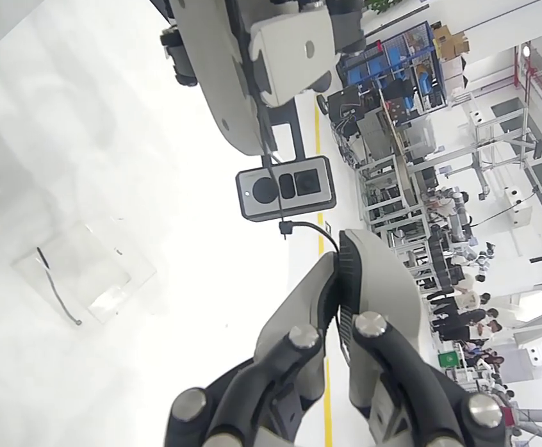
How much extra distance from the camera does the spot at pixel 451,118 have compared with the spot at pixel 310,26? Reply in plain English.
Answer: The gap is 553 cm.
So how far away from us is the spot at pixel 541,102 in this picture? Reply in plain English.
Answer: Depth: 550 cm.
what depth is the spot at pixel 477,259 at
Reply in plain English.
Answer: 414 cm or so.
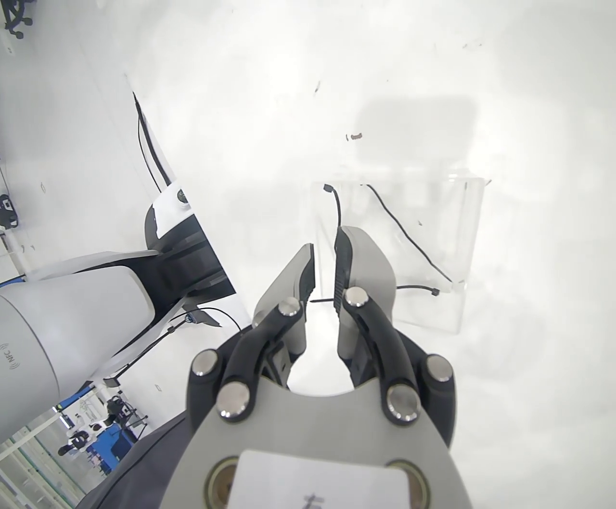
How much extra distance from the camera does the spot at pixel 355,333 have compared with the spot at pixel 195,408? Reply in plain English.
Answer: The gap is 2 cm.
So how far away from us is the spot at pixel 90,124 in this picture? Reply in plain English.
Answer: Depth: 165 cm.
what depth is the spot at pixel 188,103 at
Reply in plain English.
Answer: 21 cm or so.
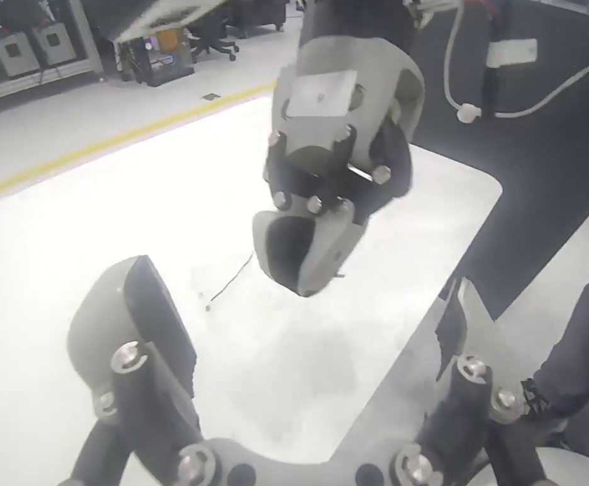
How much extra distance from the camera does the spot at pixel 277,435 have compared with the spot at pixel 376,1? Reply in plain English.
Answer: The gap is 10 cm.
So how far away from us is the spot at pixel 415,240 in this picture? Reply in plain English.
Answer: Depth: 42 cm.
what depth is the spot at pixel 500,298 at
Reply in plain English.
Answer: 101 cm or so.
